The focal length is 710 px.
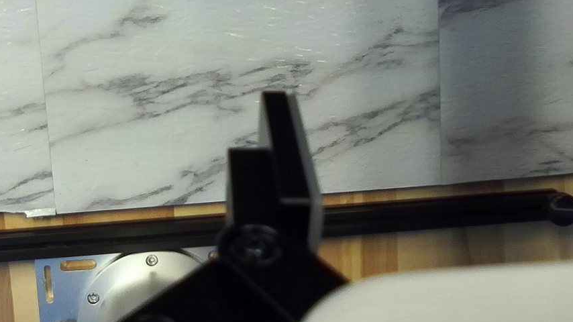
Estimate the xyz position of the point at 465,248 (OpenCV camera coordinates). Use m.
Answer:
(0.143, 0.070, 0.609)

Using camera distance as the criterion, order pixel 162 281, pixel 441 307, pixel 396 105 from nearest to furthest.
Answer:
pixel 441 307 → pixel 162 281 → pixel 396 105

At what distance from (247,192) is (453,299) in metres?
0.05

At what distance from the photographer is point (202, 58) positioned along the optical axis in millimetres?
534

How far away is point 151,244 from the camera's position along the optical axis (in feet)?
1.80

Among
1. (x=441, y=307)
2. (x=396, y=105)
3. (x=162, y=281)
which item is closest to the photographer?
(x=441, y=307)

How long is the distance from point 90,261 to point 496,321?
20.27 inches

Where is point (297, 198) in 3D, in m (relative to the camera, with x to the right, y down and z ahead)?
(0.001, 0.006, 0.110)

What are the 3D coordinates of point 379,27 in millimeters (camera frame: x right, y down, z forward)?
(71, -103, 552)

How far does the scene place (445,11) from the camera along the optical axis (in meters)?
0.56

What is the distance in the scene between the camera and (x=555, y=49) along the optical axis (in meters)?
0.58

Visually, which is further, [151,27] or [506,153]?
[506,153]

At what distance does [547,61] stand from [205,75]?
0.886 feet

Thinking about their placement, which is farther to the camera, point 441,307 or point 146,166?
point 146,166

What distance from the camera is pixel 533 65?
582mm

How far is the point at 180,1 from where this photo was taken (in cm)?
51.9

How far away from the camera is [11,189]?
533 mm

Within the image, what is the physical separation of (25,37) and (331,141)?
0.25 meters

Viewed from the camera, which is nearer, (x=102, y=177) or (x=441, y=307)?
(x=441, y=307)

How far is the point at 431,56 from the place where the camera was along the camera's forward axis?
22.25 inches

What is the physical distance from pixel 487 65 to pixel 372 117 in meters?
0.10

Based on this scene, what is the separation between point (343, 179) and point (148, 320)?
488 millimetres

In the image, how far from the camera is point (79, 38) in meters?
0.51
